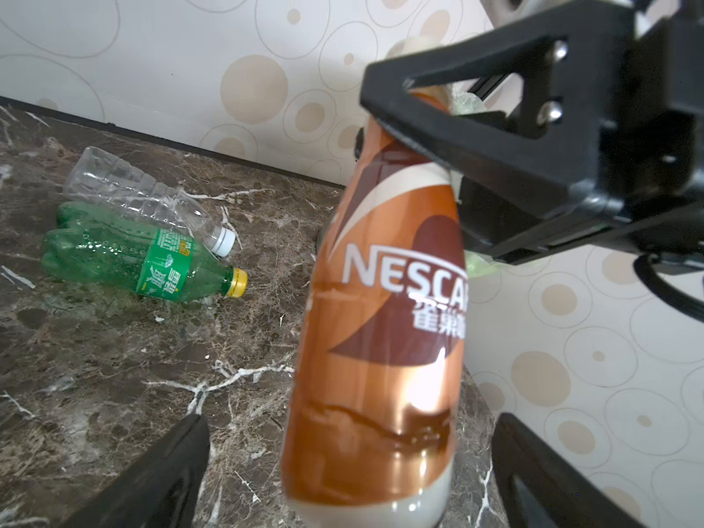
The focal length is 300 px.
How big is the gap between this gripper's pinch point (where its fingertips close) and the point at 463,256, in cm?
6.6

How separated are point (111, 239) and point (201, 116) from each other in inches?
11.09

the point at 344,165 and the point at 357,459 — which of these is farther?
the point at 344,165

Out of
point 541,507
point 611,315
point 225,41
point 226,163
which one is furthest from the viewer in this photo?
point 611,315

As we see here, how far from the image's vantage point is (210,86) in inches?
16.50

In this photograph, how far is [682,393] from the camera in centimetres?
48.7

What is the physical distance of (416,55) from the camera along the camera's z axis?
0.340 ft

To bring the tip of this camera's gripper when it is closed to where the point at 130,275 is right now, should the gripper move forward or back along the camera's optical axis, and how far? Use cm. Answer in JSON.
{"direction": "forward", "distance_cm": 15.8}

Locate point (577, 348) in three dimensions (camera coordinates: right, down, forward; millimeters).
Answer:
(434, 151, 573)

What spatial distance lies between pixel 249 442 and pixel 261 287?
0.169 meters

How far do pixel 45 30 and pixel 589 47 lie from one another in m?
0.470

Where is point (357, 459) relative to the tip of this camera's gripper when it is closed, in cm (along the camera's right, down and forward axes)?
(0.3, -0.4, -1.9)

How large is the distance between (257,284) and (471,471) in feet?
1.406

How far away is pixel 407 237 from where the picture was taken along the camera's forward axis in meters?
0.089

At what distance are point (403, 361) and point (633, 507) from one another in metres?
0.762

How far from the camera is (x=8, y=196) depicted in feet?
0.844

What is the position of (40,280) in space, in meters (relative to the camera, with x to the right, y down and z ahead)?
(-0.259, 0.013, 0.242)

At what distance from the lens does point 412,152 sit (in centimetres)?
10.3

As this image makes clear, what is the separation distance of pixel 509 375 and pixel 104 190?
2.453 ft

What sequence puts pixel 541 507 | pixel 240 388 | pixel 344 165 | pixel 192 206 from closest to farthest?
pixel 541 507
pixel 240 388
pixel 192 206
pixel 344 165

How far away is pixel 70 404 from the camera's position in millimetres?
216

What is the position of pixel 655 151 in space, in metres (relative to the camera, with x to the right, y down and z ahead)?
(0.088, -0.031, 0.086)

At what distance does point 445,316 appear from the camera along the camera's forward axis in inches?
3.44

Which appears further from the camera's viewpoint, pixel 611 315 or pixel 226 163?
pixel 611 315

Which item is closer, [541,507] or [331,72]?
[541,507]

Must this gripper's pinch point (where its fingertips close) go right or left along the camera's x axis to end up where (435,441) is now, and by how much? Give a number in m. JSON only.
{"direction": "right", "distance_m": 0.025}

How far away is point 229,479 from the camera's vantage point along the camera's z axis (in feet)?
0.840
